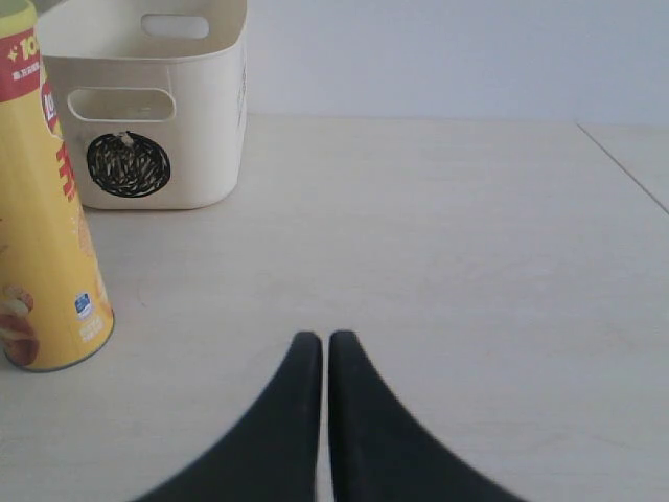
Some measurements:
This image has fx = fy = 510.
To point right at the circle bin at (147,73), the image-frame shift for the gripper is up.
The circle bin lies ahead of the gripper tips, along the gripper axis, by 305 millimeters.
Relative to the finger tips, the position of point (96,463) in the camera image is lower.
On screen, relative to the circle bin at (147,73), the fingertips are lower.
